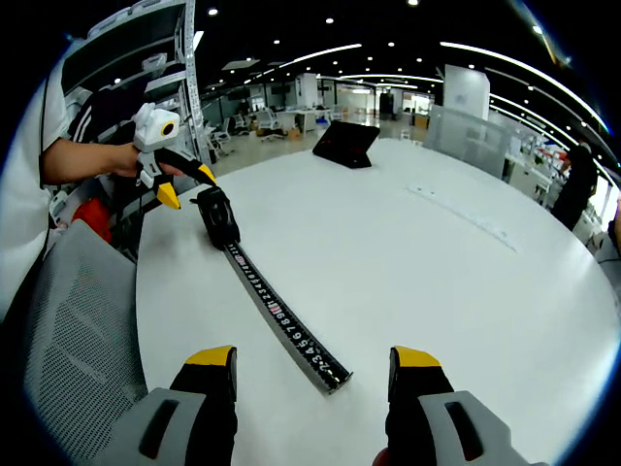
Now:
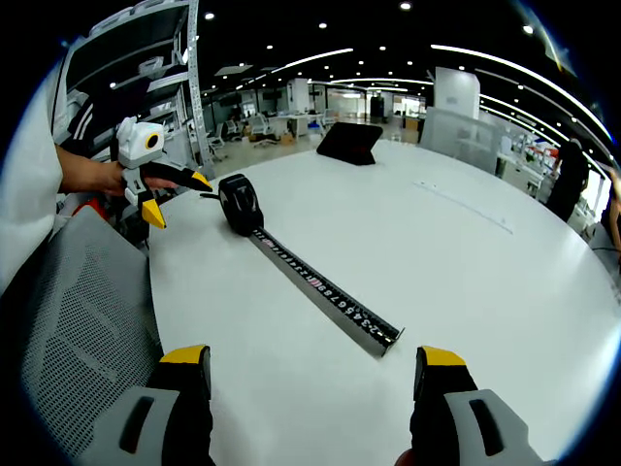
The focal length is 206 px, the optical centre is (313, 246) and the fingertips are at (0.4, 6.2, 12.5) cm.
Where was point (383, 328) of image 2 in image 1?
[333, 366]
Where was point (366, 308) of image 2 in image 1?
[319, 342]
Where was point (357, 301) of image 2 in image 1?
[312, 334]
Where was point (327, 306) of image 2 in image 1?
[283, 336]
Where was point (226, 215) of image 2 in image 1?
[206, 225]
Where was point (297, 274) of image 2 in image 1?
[259, 298]
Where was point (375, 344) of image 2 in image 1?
[322, 383]
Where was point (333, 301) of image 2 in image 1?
[288, 331]
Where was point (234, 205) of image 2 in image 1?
[209, 219]
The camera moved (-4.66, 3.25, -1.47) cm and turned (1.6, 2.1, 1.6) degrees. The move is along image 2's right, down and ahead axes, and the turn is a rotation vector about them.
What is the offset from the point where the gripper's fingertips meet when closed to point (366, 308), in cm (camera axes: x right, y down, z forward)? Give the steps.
Match in image 1: (319, 342)
Lens distortion: small
Without the rotation = (319, 342) rotated by (-1.6, -2.1, -1.6) degrees = (314, 349)
Disparity in x = 314 - 366 = -52 px
Pixels from centre = 314 - 313 = 1 px
Depth = (focal length × move right - pixels from centre × move ahead) / disparity = (206 × (-4.66) - 1 × (-1.47)) / (-52) = (-959.96 - (-1.47)) / (-52) = -958.49 / (-52) = 18.4 cm
Right of the camera ≈ 5.0 cm
Down from the camera ≈ 5.9 cm
From the fingertips = (right, down, depth) - fingertips = (5.0, 5.9, 18.4) - (0.4, 6.2, 12.5) = (4.6, -0.3, 5.9) cm
Between the fingers? no
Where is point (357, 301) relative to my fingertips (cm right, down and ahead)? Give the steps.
Match in image 1: (312, 334)
Lens distortion: small
Without the rotation = (312, 334) rotated by (-1.6, -2.1, -1.6) degrees = (307, 341)
Disparity in x = 307 - 357 = -50 px
Pixels from centre = 307 - 313 = -6 px
Depth = (focal length × move right - pixels from centre × move ahead) / disparity = (206 × (-4.66) - (-6) × (-1.47)) / (-50) = (-959.96 - 8.82) / (-50) = -968.78 / (-50) = 19.4 cm
Right of the camera ≈ 4.4 cm
Down from the camera ≈ 5.4 cm
From the fingertips = (right, down, depth) - fingertips = (4.4, 5.4, 19.4) - (0.4, 6.2, 12.5) = (4.0, -0.8, 6.9) cm
Between the fingers? no
